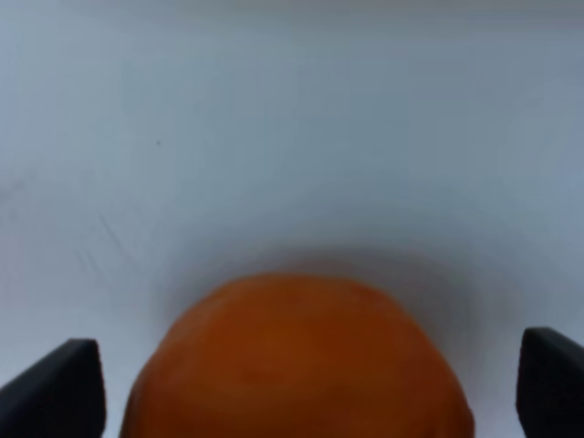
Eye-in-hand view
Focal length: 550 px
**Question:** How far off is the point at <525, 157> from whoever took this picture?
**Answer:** 5.7 in

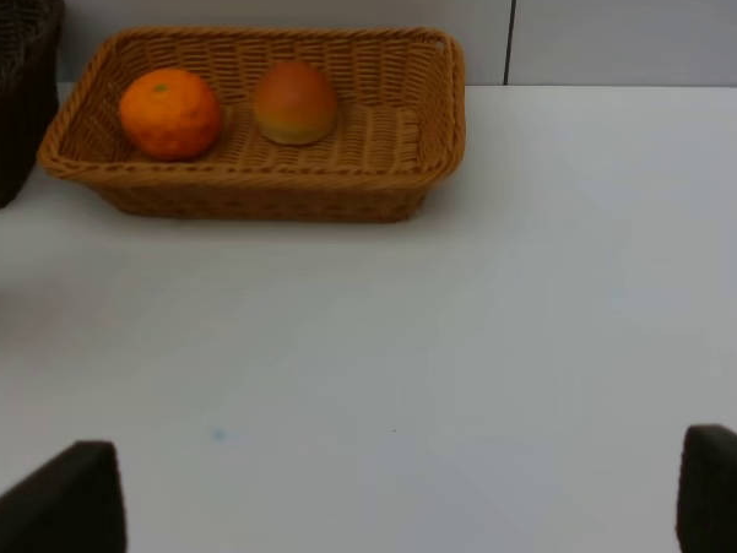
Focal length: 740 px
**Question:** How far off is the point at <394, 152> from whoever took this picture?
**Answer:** 23.4 in

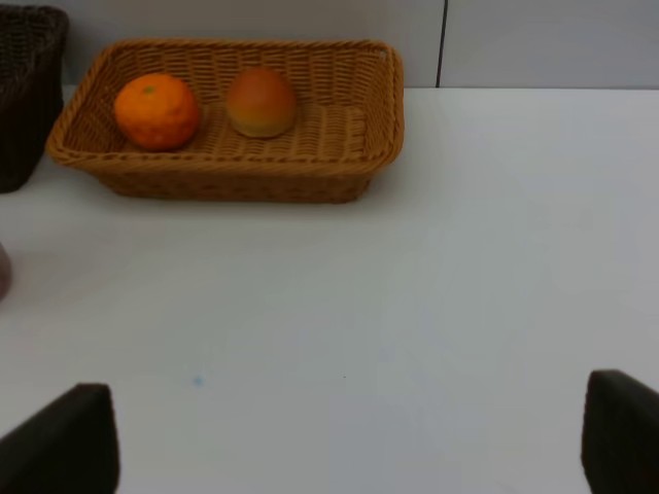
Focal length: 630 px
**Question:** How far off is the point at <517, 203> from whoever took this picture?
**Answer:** 21.5 in

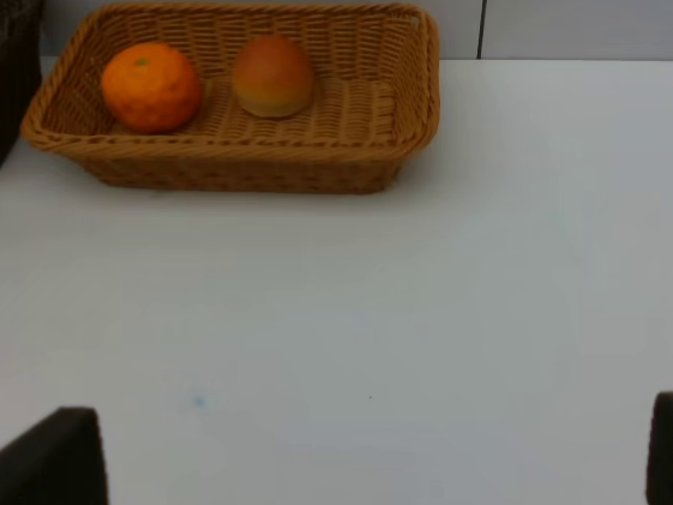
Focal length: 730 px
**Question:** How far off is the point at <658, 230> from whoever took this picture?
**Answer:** 20.1 in

